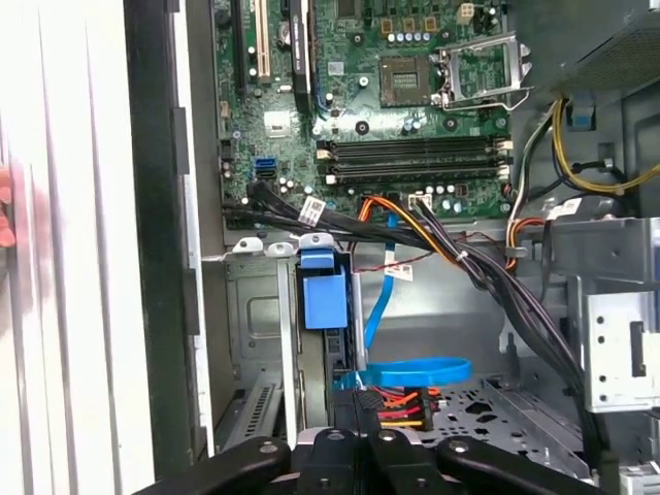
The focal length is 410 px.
- the spot at pixel (x=156, y=136) depth estimate: 7.3 inches
- closer: the spot at pixel (x=244, y=234) or the spot at pixel (x=426, y=452): the spot at pixel (x=426, y=452)
- motherboard (x, y): (x=402, y=123)
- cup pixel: no cup visible
